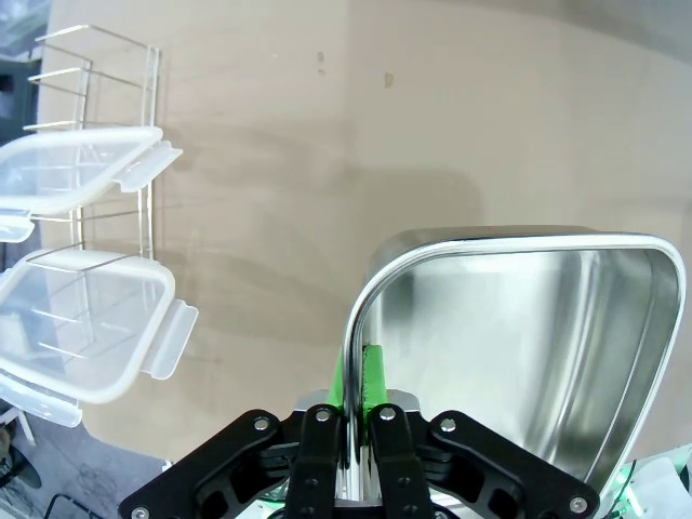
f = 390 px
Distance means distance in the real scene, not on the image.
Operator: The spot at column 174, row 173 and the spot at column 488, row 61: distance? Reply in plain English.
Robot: As the crow flies, the spot at column 174, row 173 to the spot at column 488, row 61 is 28.8 cm.
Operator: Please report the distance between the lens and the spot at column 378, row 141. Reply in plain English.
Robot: From the lens, the spot at column 378, row 141 is about 30.5 cm away.
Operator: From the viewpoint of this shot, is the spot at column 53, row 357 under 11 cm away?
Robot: no
